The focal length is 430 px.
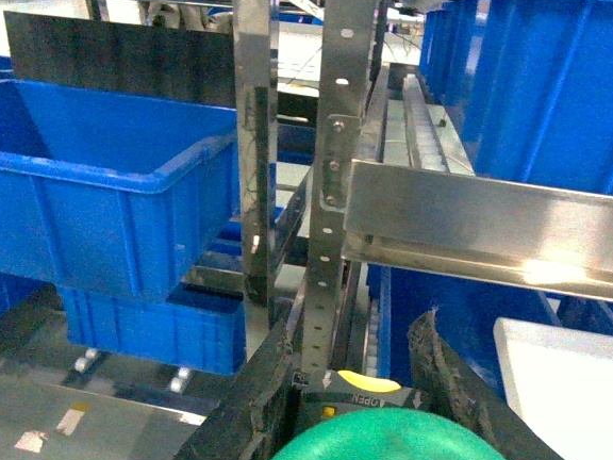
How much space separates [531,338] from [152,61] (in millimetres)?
699

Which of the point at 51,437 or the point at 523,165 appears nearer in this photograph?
the point at 523,165

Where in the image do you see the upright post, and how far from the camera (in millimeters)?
(333, 164), 518 millimeters

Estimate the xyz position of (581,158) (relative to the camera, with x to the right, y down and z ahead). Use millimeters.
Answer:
(227, -60, 348)

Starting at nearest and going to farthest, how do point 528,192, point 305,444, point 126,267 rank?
point 305,444
point 528,192
point 126,267

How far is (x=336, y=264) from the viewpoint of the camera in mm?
611

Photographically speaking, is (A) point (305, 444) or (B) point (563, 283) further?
(B) point (563, 283)

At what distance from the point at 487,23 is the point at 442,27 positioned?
0.395 meters

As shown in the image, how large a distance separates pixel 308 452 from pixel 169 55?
0.762 metres

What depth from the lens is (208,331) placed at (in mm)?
887

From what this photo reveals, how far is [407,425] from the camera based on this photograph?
6.7 centimetres

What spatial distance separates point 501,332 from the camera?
46.7 cm

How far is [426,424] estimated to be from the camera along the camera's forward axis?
0.074 m

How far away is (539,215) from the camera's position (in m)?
0.361

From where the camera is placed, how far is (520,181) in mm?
361

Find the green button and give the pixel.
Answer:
[392,450]

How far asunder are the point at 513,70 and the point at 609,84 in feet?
0.225

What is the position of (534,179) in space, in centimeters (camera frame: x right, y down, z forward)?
(19.7, -4.4, 36.4)

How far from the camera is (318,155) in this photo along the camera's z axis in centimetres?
51.4
